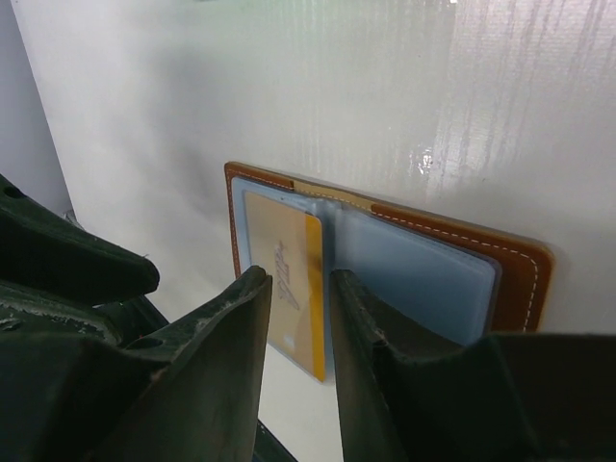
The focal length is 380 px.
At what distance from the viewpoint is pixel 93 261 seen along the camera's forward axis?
17.6cm

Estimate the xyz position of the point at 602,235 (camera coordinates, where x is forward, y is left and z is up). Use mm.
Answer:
(98, -78, -1)

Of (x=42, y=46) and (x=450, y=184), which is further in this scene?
(x=42, y=46)

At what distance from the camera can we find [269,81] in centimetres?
16.4

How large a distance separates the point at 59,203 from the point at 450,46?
0.69 meters

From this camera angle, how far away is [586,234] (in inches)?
3.96

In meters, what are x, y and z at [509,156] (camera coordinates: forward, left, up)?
(0.107, -0.058, 0.022)

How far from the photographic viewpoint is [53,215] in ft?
0.59

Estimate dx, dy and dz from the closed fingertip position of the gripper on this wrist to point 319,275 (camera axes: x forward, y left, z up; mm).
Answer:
(12, -9, 0)

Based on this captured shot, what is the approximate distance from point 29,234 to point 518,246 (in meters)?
0.20

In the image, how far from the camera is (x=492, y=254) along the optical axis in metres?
0.11

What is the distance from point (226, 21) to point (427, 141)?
11.1 cm

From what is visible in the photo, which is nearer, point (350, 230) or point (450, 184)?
point (450, 184)

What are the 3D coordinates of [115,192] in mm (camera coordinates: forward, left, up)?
(373, 187, 40)

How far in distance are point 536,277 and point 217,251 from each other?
188 mm

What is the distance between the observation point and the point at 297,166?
16.9 cm

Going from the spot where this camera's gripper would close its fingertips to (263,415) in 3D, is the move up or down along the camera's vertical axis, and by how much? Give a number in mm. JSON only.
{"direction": "down", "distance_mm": 117}

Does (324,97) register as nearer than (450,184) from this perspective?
No

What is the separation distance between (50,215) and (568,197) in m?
0.21

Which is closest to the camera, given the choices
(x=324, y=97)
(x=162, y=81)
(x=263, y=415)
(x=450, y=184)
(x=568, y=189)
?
(x=568, y=189)

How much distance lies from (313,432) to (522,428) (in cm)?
23.6

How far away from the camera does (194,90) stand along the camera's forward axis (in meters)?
0.21

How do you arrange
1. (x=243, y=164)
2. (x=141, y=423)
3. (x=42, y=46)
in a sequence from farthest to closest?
1. (x=42, y=46)
2. (x=243, y=164)
3. (x=141, y=423)

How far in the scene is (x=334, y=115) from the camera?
0.479 ft

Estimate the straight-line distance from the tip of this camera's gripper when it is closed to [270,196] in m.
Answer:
0.04

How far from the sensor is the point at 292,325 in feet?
0.63

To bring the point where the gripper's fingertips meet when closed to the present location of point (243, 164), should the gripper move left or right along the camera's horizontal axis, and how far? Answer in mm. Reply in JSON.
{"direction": "left", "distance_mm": 29}
